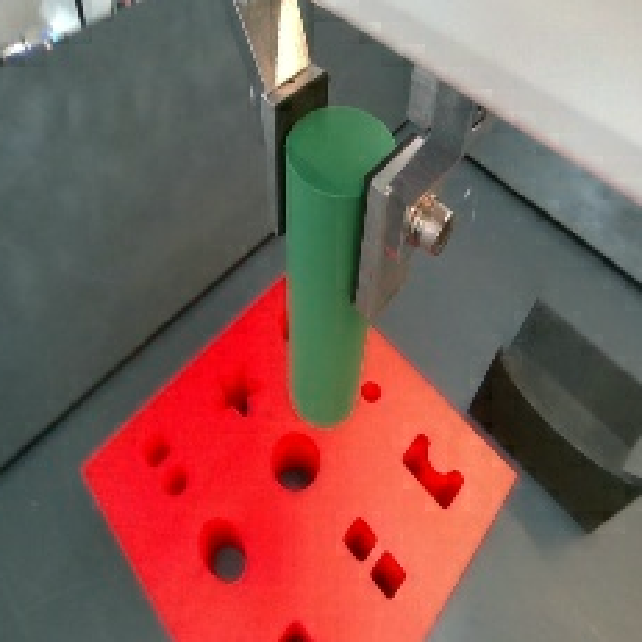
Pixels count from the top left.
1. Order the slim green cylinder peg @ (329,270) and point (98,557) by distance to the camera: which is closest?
the slim green cylinder peg @ (329,270)
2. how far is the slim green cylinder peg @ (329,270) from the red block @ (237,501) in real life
20.9 centimeters
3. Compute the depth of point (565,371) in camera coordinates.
41.1 centimeters
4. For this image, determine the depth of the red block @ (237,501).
30.3 centimeters
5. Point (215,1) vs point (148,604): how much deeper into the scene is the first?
12.7 centimeters
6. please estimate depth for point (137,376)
40.1 centimeters
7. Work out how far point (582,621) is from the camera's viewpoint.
32.4 centimeters
